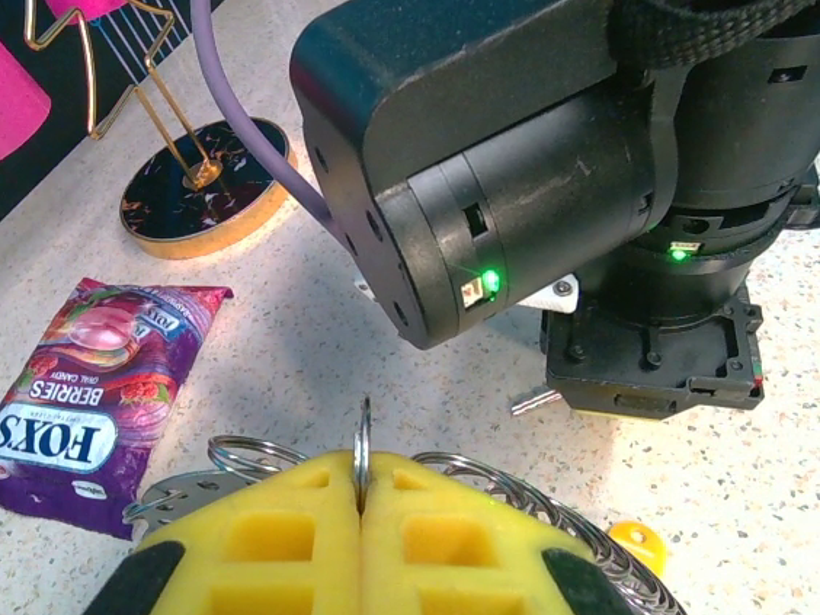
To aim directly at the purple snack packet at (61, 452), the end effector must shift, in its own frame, down.
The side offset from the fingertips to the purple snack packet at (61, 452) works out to 173mm to the left.
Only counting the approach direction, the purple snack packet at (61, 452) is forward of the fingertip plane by 172mm.
